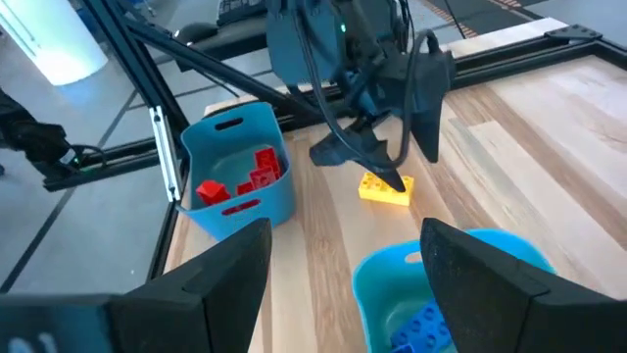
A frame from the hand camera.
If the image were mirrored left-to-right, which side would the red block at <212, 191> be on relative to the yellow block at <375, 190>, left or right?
right
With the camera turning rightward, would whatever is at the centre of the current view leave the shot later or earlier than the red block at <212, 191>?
later
